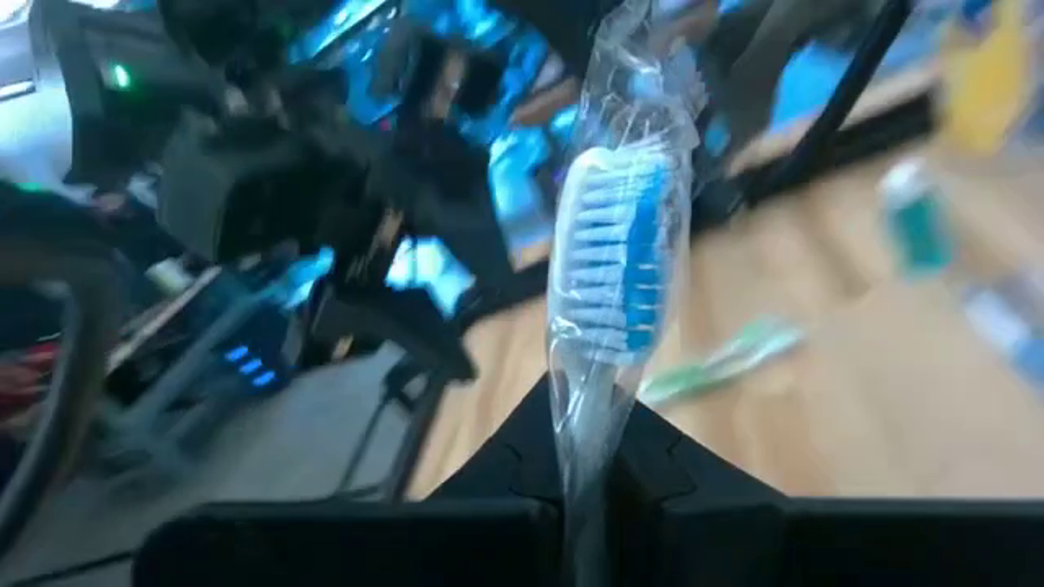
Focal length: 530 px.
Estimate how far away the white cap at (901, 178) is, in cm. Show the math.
Physical size ≈ 3.0 cm
Edge pixels: (895, 165), (913, 200)
Size in the image = sqrt((913 - 895)^2 + (200 - 165)^2) = 39 px
Depth = focal length * physical size / size in the image = 530 * 3.0 / 39 = 40.8 cm
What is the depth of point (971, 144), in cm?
48.7
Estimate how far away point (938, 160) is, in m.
0.531
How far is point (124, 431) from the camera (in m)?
2.913
